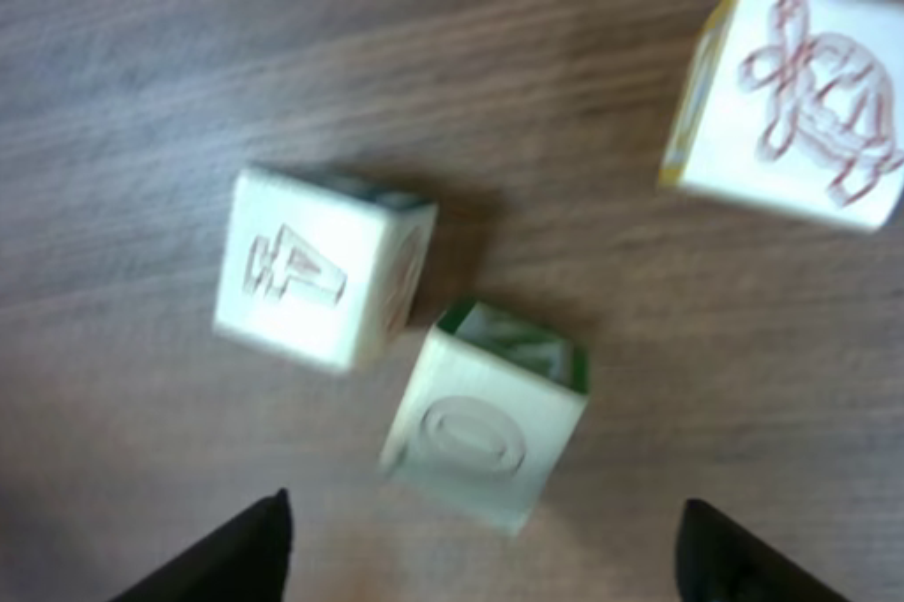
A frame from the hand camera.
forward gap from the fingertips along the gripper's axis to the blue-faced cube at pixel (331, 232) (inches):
0.9
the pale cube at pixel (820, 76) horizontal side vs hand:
right
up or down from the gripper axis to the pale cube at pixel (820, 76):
up
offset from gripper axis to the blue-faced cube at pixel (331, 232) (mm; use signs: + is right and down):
[-26, -44]
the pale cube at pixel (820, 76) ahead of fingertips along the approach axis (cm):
1.4
